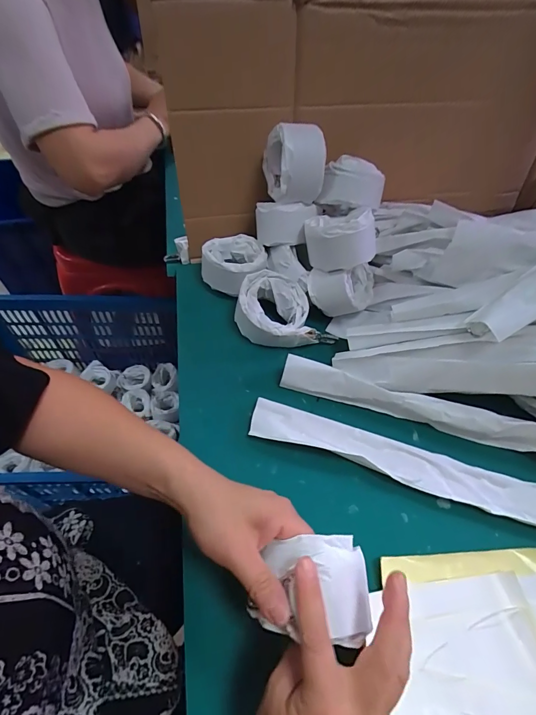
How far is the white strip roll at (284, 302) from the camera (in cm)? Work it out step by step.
Opposite edges: (235, 308), (309, 308)
Real size: about 9.9 cm
Apparent size = 309 - 235 = 74 px
Focal length: about 350 px
Depth = focal length * real size / apparent size = 350 * 9.9 / 74 = 46.8 cm
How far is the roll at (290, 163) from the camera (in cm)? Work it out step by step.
Opposite edges: (294, 123), (294, 203)
Real size: about 10.3 cm
Apparent size = 203 - 123 = 80 px
Depth = focal length * real size / apparent size = 350 * 10.3 / 80 = 45.1 cm
